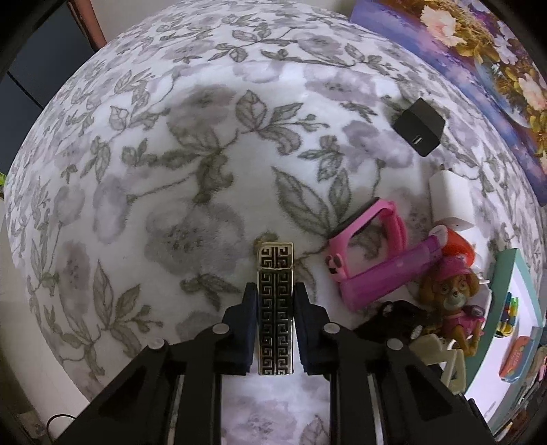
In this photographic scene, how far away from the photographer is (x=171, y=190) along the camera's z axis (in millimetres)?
138

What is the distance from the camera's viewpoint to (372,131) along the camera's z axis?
152 mm

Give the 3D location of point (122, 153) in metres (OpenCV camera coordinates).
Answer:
(-0.135, -0.073, 0.144)

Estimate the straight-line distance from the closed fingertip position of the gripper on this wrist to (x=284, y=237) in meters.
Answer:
0.035

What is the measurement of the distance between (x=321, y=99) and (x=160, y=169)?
0.492 feet

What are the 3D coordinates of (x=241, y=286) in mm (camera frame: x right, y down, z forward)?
(-19, 32, 127)

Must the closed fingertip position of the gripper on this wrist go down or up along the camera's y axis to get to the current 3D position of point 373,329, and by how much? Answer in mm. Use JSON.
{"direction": "down", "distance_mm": 24}

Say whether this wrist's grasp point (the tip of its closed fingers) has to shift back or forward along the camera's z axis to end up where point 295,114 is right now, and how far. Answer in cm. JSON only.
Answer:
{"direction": "forward", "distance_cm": 2.2}

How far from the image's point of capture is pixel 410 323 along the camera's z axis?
9.5 centimetres

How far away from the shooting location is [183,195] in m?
0.137

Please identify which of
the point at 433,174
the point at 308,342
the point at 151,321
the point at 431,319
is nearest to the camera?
the point at 308,342

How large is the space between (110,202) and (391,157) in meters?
0.238

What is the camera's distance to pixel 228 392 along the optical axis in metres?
0.113

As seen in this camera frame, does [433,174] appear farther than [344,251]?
Yes

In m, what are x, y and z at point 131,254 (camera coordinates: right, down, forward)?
(-0.103, 0.014, 0.129)

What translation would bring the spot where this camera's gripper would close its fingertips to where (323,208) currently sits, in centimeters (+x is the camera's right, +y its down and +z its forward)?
(3.4, -5.2, 0.7)

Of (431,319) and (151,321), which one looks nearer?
(431,319)

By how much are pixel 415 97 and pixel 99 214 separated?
1.088 ft

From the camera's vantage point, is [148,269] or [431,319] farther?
[148,269]

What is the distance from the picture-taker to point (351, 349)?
0.212 ft

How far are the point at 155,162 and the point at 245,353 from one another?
15.0 cm

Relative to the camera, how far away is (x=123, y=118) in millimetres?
151

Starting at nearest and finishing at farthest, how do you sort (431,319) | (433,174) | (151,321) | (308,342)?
(308,342) → (431,319) → (151,321) → (433,174)

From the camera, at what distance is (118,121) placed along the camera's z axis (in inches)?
5.93

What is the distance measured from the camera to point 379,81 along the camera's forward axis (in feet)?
0.496

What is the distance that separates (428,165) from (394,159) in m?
0.042

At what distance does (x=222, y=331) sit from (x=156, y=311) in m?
0.077
